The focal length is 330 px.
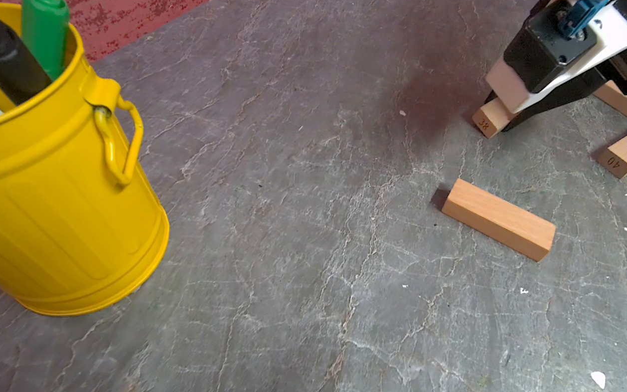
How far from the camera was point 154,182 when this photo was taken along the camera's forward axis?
266 mm

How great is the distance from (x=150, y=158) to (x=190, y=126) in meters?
0.043

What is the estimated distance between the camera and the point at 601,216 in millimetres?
249

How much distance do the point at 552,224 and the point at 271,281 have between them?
202 millimetres

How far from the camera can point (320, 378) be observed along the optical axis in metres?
0.178

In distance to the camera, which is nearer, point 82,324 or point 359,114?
point 82,324

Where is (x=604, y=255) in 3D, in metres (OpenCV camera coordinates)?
(0.216, 0.041, 0.227)

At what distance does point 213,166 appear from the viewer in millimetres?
277

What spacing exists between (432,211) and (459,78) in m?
0.182

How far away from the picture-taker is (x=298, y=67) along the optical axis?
36.6 centimetres

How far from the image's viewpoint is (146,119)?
310 millimetres

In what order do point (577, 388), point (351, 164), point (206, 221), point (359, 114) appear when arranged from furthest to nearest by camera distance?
1. point (359, 114)
2. point (351, 164)
3. point (206, 221)
4. point (577, 388)

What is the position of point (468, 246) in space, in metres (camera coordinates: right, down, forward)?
(0.112, 0.034, 0.232)

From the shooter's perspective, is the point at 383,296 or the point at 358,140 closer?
the point at 383,296

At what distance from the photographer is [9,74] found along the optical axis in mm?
123

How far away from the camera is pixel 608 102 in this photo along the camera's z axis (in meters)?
0.339

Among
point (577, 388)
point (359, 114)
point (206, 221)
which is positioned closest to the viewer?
point (577, 388)

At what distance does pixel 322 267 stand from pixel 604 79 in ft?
0.771

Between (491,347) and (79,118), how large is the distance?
236 millimetres

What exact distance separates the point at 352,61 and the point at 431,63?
90mm

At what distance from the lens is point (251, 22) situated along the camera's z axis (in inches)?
16.53

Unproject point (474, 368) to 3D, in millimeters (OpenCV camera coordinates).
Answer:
(94, 94, 180)

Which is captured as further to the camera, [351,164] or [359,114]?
[359,114]
